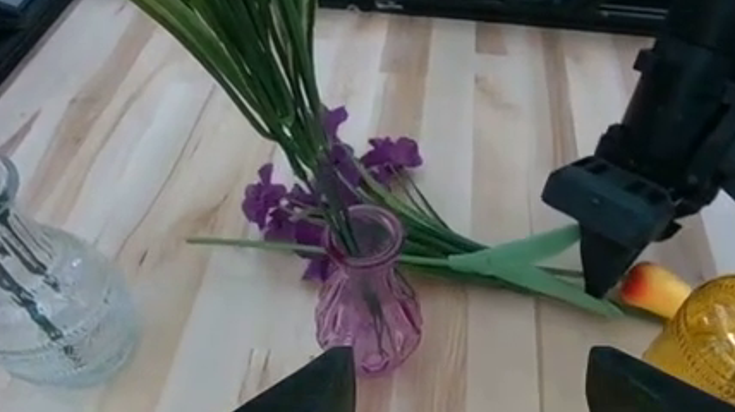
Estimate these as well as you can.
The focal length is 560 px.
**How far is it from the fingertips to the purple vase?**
roughly 0.177 m

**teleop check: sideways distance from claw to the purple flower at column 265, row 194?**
Roughly 0.120 m to the left.

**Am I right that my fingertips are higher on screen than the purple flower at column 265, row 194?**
No.

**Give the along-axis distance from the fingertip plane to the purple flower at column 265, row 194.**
Around 0.288 m forward.

